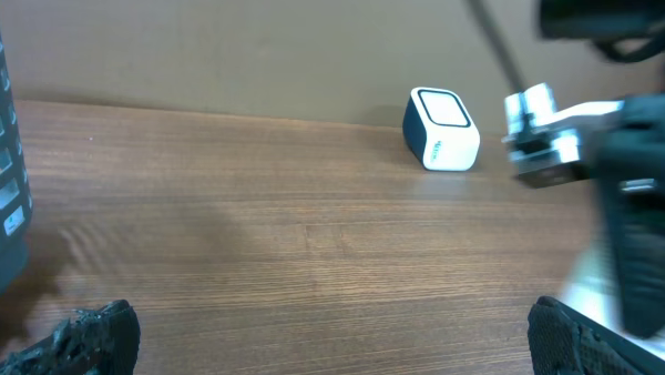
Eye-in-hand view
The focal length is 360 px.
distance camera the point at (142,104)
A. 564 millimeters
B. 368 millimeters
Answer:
A
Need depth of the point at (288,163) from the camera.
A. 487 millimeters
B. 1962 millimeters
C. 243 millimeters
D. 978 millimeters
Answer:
A
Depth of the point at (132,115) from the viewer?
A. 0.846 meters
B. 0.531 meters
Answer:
B
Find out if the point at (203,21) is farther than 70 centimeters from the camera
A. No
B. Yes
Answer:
A
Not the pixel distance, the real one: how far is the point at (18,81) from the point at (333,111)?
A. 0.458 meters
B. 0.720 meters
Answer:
A
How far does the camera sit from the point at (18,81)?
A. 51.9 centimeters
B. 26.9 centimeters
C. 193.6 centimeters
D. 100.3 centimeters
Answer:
A
